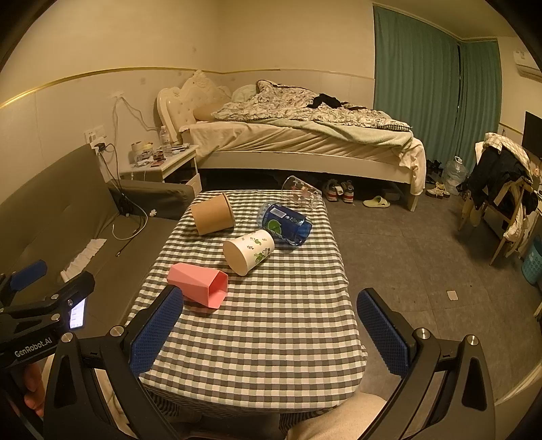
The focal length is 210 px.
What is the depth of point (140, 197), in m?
0.903
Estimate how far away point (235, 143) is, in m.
1.448
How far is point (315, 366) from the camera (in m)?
0.243
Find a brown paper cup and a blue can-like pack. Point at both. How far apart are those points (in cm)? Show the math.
Brown paper cup: at (213, 214), depth ≈ 44.8 cm
Blue can-like pack: at (285, 223), depth ≈ 42.8 cm
Offset in the image plane ≈ 15.7 cm
Depth offset = 44.8 - 42.8 = 2.0 cm
Straight-line distance = sqrt(offset in the image plane^2 + depth offset^2) = sqrt(15.7^2 + 2.0^2) = 15.8 cm
